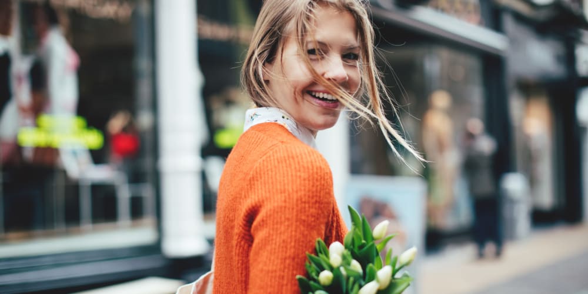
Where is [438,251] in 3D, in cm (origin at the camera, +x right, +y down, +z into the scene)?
(230, 166, 807)

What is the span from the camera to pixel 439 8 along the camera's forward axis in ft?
23.9

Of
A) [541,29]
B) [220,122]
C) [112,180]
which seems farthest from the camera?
[541,29]

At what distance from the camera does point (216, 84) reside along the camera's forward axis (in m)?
8.60

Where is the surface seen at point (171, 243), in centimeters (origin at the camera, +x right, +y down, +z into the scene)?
(-113, 89, 468)

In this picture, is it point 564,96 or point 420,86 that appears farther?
point 564,96

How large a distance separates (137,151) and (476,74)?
6135mm

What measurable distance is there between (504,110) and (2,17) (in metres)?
7.88

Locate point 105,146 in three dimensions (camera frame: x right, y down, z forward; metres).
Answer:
(-2.61, 0.00, 7.02)

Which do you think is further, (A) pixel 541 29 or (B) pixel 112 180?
(A) pixel 541 29

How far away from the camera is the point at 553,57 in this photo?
37.7 ft

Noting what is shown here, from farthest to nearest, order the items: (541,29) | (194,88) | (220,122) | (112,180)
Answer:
(541,29) > (220,122) > (112,180) > (194,88)

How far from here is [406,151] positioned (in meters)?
7.41

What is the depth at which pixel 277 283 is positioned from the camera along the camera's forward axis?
875 mm

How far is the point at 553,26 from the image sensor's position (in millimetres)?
10844

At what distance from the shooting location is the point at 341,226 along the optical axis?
43.1 inches

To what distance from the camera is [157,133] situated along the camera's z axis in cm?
480

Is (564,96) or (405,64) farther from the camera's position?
(564,96)

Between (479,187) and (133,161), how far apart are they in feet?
17.3

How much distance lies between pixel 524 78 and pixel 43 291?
9751 mm

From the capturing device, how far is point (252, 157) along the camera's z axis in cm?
100

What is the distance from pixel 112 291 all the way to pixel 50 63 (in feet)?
12.1

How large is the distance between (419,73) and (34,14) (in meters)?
5.60
